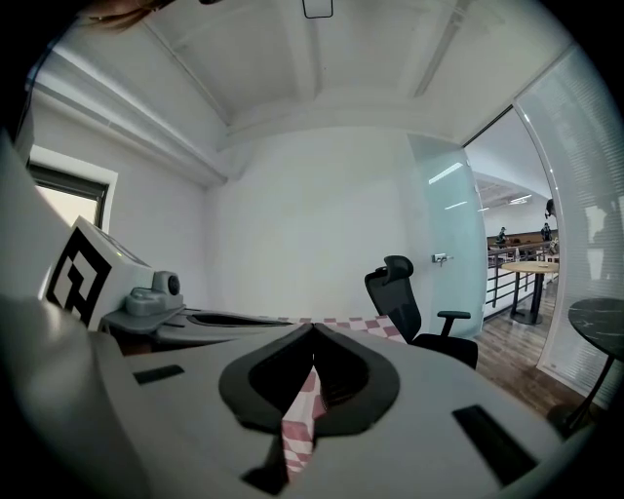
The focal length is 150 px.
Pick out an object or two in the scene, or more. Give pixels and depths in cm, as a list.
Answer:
- black office chair (406, 297): 93.6 cm

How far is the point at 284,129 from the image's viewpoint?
1.468m

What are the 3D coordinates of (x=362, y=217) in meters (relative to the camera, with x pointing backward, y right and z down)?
(-1.295, 0.443, -0.294)

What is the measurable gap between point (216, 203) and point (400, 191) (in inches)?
76.12

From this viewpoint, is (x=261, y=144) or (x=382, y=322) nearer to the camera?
(x=382, y=322)

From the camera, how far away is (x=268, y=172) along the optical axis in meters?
1.383

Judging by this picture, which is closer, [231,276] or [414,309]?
[414,309]

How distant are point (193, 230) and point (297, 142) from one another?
146.0 centimetres

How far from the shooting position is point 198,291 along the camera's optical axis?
4.310 feet

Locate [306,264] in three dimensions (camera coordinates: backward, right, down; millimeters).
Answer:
(-1343, -65, 135)

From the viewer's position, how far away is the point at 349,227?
1308 millimetres

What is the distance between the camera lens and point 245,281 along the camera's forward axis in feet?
4.598

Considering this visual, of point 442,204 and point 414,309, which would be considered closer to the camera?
point 414,309

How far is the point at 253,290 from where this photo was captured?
54.80 inches

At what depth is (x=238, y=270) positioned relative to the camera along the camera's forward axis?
1.410 m

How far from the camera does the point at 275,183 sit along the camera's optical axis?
1373 millimetres

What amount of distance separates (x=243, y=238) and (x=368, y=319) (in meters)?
1.310

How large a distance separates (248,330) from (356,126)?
195.0 cm
